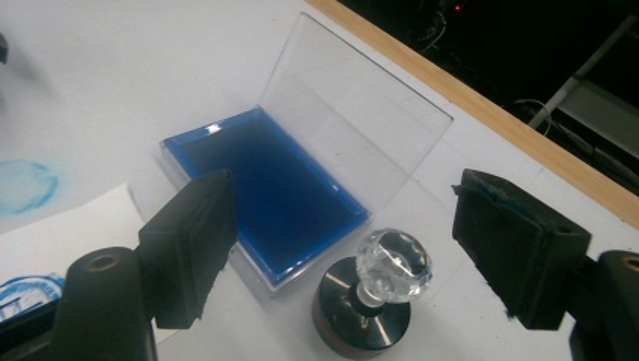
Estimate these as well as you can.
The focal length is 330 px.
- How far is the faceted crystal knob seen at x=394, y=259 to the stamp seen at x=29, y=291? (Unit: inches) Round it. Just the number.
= 7
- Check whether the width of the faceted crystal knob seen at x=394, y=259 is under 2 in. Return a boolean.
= True
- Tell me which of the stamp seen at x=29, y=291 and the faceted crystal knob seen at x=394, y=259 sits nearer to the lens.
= faceted crystal knob
